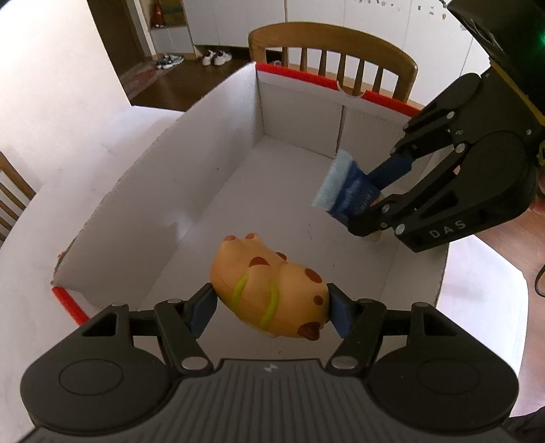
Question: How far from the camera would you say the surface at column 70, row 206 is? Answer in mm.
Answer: Approx. 292 millimetres

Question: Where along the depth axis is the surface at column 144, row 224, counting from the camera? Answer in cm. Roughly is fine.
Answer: Approx. 19 centimetres

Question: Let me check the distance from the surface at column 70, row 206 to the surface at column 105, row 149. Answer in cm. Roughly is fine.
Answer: Approx. 11 centimetres

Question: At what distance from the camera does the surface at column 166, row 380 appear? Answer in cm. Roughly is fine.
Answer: Approx. 5 centimetres

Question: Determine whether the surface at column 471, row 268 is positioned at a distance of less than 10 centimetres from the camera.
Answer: No

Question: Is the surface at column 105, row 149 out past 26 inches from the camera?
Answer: No

